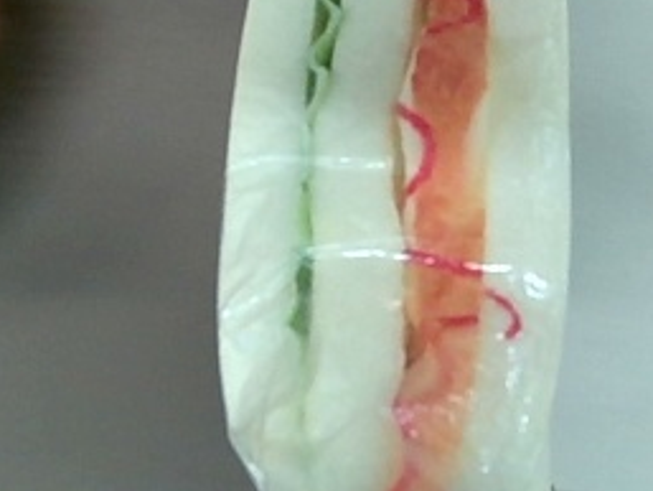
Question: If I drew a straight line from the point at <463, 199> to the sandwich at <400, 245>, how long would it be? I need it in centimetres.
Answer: Approximately 1.1 cm.

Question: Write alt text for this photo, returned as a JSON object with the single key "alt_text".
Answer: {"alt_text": "Close-up of a wrapped white-bread sandwich with green and orange fillings against a grey background"}

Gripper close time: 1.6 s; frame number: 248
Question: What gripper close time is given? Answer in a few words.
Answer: 1.6 s

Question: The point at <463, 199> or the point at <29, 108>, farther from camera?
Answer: I'd go with the point at <29, 108>.

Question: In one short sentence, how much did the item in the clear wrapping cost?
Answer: The photo doesn't show its price, so I can't tell.

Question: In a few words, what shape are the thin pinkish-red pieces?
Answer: Thin, mostly curved strands

